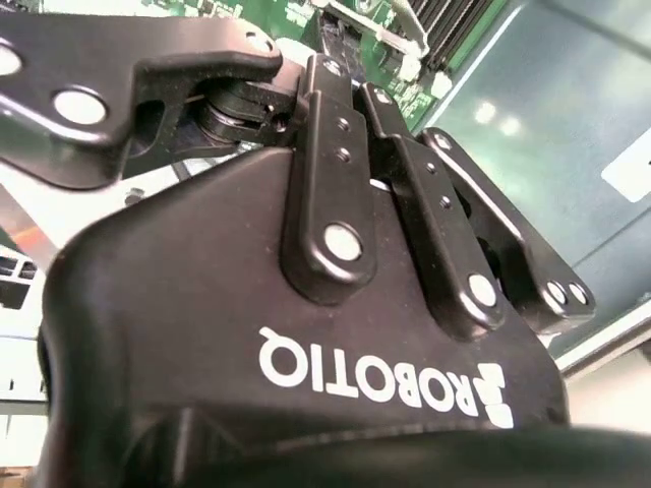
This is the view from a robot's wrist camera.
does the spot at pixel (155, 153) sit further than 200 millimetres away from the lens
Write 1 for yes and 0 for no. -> 0
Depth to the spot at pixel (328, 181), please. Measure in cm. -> 8.1 centimetres.
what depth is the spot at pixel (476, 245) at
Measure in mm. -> 92 millimetres.
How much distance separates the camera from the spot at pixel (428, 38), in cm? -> 18.8 centimetres.
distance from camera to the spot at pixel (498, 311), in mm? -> 80 millimetres.
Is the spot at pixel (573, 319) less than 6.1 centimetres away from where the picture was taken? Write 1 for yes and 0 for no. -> 0
